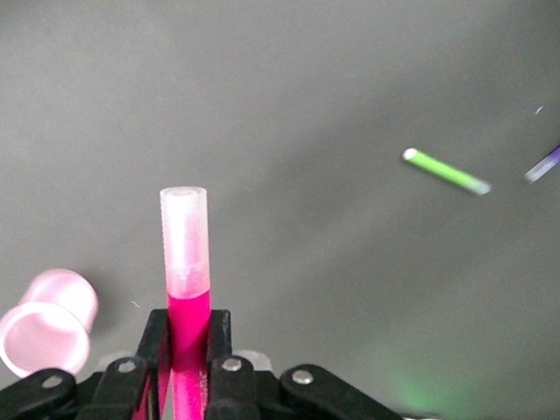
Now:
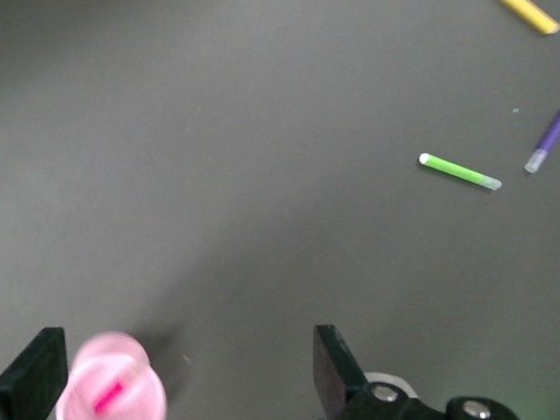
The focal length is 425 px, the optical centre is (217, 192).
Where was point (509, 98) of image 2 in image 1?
[535, 95]
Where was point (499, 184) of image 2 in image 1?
[487, 189]
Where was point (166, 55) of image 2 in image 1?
[145, 15]
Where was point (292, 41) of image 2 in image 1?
[290, 7]
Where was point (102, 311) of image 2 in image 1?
[63, 256]
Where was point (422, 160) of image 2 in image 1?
[406, 155]
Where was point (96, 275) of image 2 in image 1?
[60, 225]
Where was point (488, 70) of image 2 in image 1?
[521, 59]
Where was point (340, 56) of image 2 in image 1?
[343, 29]
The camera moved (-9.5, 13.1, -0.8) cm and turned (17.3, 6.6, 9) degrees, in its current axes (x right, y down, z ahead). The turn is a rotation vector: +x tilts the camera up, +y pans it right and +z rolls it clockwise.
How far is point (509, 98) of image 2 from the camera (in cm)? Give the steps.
Same point in image 1: (535, 95)
Lens distortion: small
Without the rotation = (535, 95) rotated by (-17.3, -6.6, -9) degrees = (448, 187)
Parallax in y = 187 - 98 = 89 px
Pixels from centre = 187 - 192 = -5 px
Depth = (focal length * move down - pixels from centre * move ahead) / parallax = (425 * 13.1 - (-5) * (-0.8)) / 89 = (5567.5 - 4) / 89 = 5563.5 / 89 = 62.5 cm
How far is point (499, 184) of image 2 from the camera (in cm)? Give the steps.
Same point in image 1: (487, 189)
Lens distortion: small
Without the rotation = (487, 189) rotated by (-17.3, -6.6, -9) degrees = (435, 279)
Parallax in y = 279 - 184 = 95 px
Pixels from centre = 279 - 192 = 87 px
Depth = (focal length * move down - pixels from centre * move ahead) / parallax = (425 * 13.1 - 87 * (-0.8)) / 95 = (5567.5 - (-69.6)) / 95 = 5637.1 / 95 = 59.3 cm
